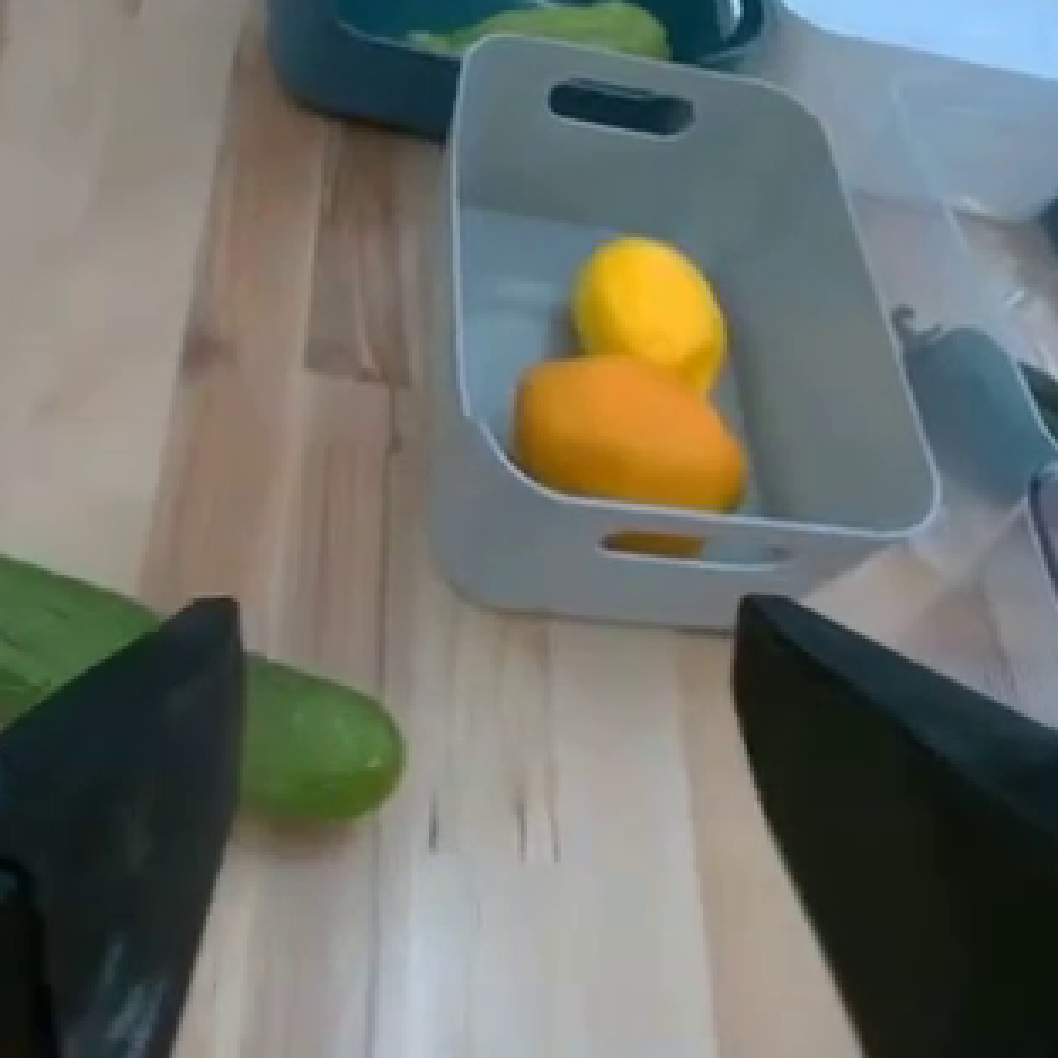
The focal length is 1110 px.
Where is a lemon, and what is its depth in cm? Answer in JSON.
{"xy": [650, 319], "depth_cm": 38.4}
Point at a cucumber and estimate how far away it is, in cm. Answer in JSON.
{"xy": [5, 623], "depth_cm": 28.7}
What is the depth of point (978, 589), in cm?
40.8
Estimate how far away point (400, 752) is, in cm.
29.1
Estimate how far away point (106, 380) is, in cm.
37.4
